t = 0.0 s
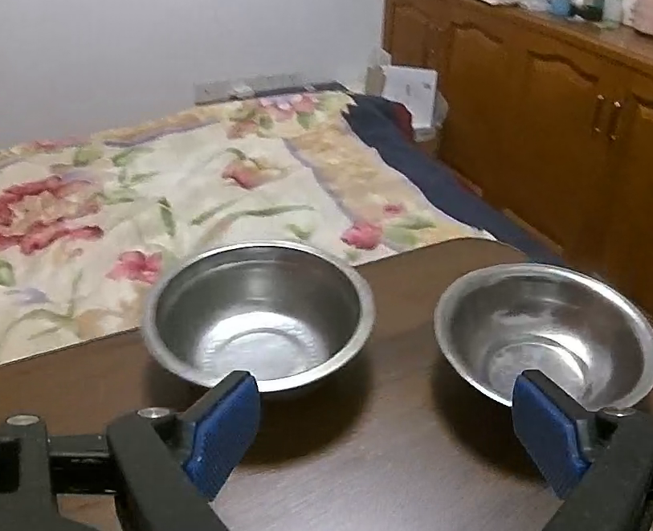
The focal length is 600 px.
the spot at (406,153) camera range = 127.9 centimetres
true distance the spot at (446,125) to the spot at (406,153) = 82.1 centimetres
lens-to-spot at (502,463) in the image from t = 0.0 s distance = 29.9 centimetres
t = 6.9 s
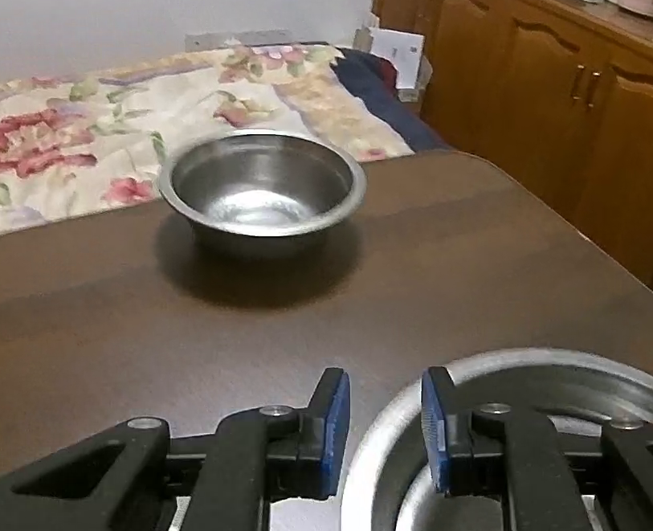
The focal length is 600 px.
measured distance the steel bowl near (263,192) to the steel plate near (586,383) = 27.2 centimetres
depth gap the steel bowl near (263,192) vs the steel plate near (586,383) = 20.4 centimetres
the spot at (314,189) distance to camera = 42.3 centimetres
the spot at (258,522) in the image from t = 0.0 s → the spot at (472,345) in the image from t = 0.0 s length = 16.8 centimetres
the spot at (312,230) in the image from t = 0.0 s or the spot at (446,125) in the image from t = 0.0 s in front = the spot at (312,230) in the image from t = 0.0 s
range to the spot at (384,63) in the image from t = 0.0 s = 225.4 centimetres
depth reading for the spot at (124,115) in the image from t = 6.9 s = 117.9 centimetres
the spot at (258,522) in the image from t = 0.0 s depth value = 26.8 centimetres
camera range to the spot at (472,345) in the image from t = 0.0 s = 35.7 centimetres
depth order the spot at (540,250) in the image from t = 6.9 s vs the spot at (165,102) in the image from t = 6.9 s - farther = the spot at (165,102) in the image from t = 6.9 s
